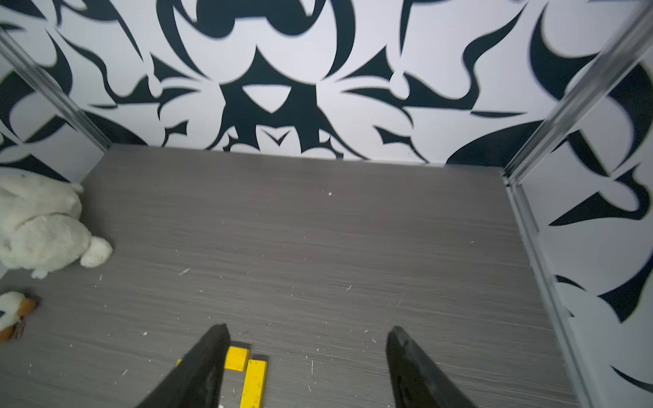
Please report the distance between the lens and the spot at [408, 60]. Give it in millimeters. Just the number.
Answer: 438
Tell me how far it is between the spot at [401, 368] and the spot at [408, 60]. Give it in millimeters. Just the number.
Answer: 485
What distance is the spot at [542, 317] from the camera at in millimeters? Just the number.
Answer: 399
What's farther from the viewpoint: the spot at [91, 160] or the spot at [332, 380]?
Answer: spot at [91, 160]
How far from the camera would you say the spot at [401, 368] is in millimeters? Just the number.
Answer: 81
